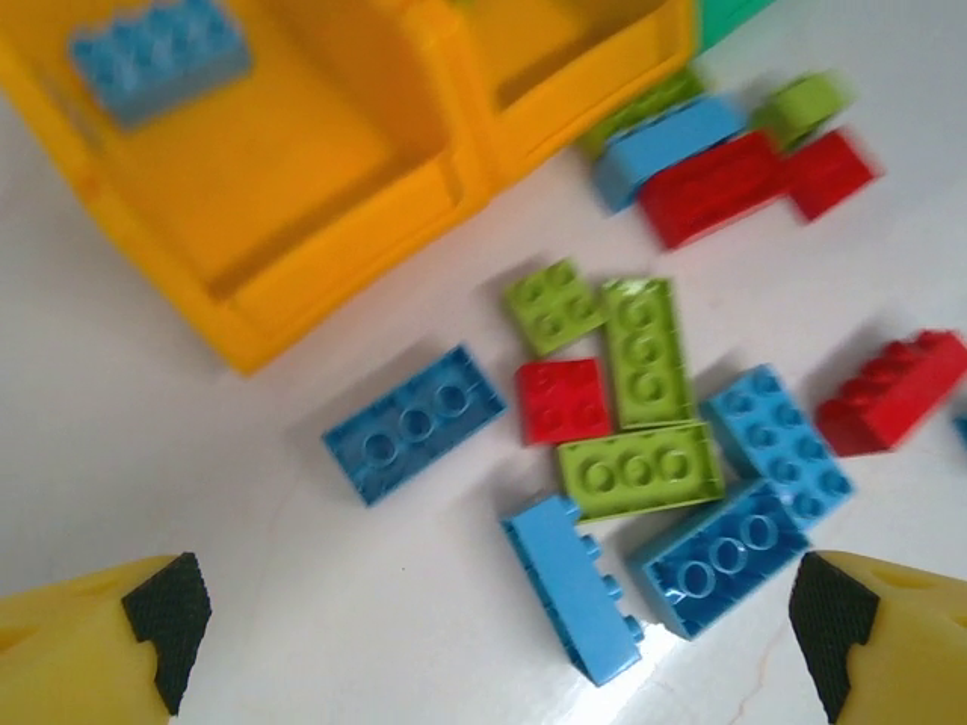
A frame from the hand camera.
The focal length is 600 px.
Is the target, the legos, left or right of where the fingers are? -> Right
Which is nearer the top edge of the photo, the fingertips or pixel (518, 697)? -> The fingertips
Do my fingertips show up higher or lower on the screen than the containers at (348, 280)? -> Lower
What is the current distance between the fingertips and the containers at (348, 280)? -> 14.7 cm
